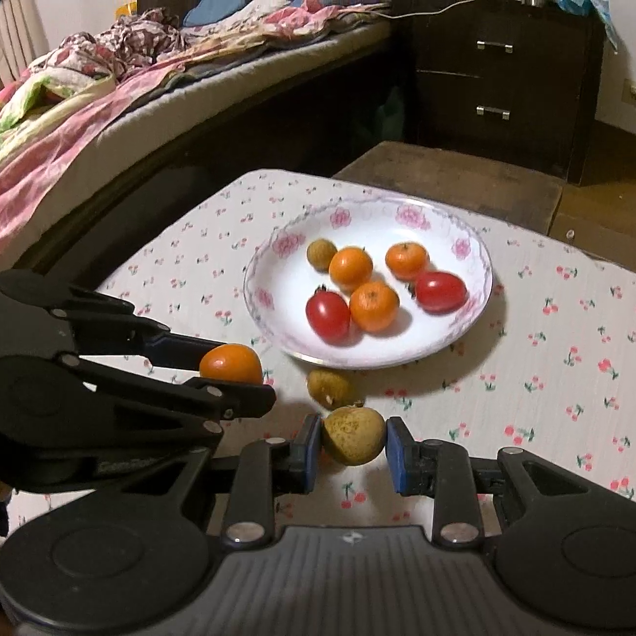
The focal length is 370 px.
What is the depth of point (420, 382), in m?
0.24
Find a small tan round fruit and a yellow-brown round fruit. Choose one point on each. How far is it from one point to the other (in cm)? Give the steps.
Small tan round fruit: at (354, 433), depth ≈ 13.8 cm
Yellow-brown round fruit: at (330, 389), depth ≈ 22.2 cm
Gap in the image plane ≈ 1.5 cm
Depth gap = 22.2 - 13.8 = 8.4 cm
Straight-line distance = √(gap in the image plane² + depth gap²) = √(1.5² + 8.4²) = 8.5 cm
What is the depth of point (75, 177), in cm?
30.2
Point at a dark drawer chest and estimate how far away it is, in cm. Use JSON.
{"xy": [507, 74], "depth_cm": 69.9}
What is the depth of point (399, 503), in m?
0.19
